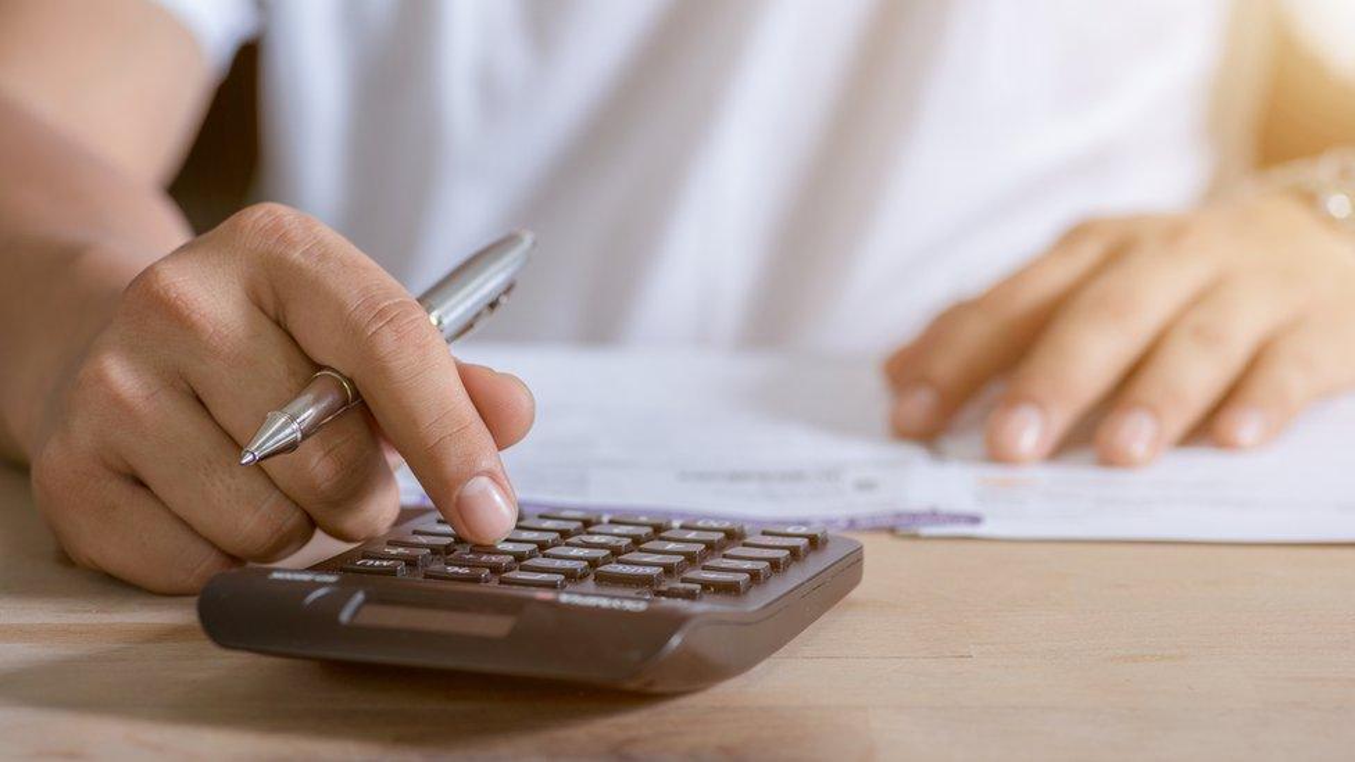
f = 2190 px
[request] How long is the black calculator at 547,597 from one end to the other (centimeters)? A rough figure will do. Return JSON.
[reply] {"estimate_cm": 14}
